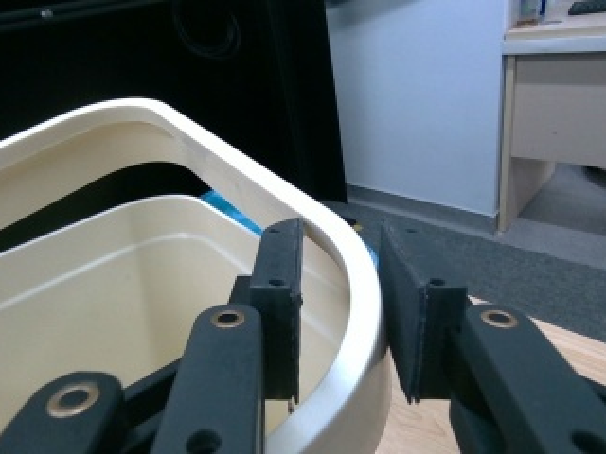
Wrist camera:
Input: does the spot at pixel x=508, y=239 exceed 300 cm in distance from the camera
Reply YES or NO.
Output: NO
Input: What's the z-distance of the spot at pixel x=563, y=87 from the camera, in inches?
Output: 47.9 in
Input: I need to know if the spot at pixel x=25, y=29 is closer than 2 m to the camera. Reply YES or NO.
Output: YES
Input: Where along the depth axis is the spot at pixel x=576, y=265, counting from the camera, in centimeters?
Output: 135.6 cm
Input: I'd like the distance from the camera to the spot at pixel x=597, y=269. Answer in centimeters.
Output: 132.0 cm
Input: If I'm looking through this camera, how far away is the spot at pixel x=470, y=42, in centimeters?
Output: 131.1 cm
